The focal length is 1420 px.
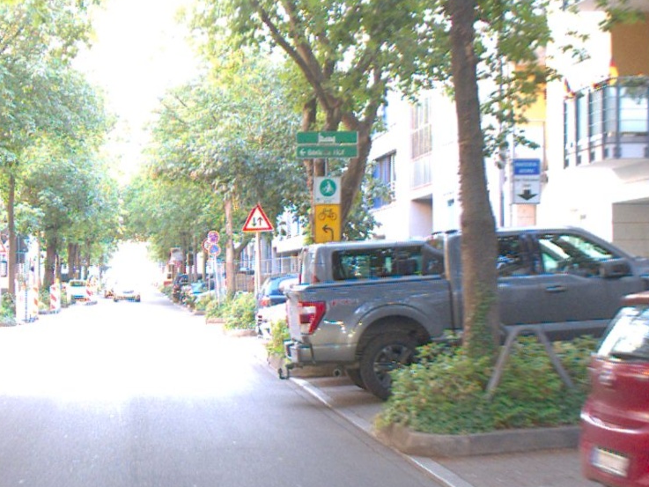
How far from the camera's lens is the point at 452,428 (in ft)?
41.6

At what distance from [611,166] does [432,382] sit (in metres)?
15.3

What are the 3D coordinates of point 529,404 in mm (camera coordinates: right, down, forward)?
(1832, 1382, 12991)

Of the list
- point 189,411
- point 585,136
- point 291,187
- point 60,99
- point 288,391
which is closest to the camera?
point 189,411

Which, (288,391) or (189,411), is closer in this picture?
(189,411)

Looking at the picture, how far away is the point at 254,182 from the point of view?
36707 millimetres

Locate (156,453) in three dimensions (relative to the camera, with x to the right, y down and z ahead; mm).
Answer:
(-1459, 1750, 12285)

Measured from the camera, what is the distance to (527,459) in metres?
11.9

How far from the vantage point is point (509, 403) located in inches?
511

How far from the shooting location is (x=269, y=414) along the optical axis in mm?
16164

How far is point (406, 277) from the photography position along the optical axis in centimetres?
1782

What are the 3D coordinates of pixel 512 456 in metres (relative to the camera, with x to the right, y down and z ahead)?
(1.58, 1.71, 12.17)

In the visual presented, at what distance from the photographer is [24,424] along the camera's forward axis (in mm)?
14517

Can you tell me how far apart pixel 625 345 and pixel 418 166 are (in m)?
37.4

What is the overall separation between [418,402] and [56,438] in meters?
3.42

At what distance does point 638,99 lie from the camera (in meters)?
25.1

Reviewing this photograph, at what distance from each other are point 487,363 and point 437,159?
3024cm

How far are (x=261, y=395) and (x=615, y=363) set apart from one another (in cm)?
1015

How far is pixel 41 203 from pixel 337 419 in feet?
196

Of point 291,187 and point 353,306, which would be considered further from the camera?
point 291,187

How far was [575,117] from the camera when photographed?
2681cm

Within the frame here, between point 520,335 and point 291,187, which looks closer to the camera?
point 520,335

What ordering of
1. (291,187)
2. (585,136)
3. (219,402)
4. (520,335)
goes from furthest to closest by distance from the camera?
(291,187), (585,136), (219,402), (520,335)
